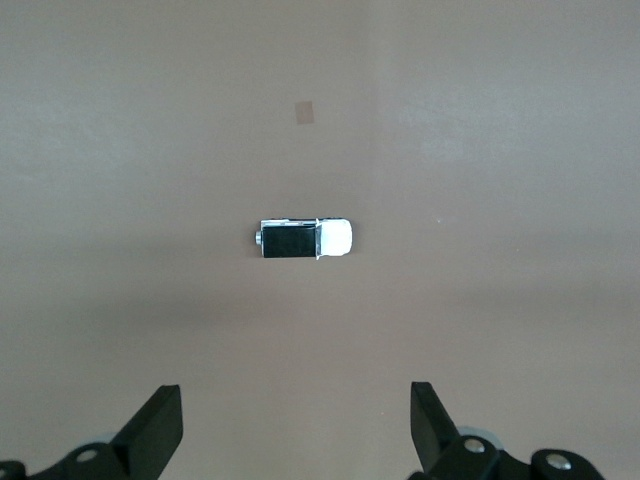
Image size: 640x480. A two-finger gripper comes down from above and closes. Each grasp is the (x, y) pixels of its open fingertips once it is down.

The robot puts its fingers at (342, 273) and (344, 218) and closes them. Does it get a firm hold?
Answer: No

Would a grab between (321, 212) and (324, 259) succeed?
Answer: Yes

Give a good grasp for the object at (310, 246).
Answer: [[303, 212], [304, 260]]

